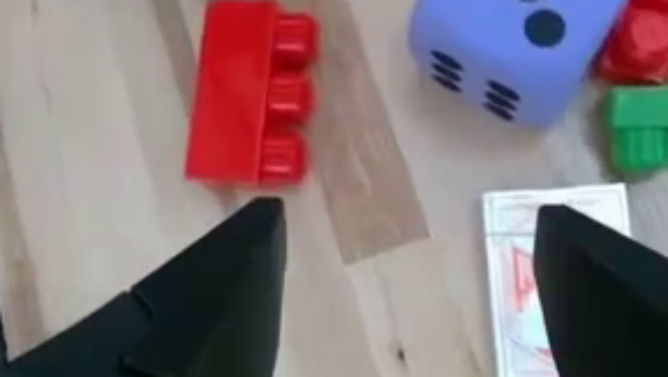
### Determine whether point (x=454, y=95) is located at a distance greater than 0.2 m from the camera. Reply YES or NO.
YES

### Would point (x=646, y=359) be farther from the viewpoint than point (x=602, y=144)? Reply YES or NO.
NO

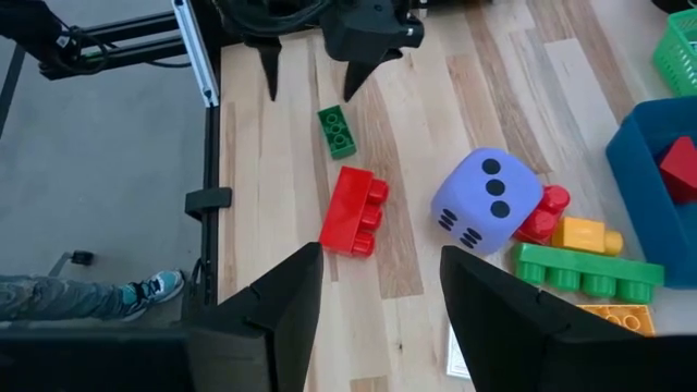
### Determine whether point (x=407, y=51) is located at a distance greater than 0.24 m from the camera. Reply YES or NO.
YES

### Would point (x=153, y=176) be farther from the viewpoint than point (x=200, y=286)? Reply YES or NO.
YES

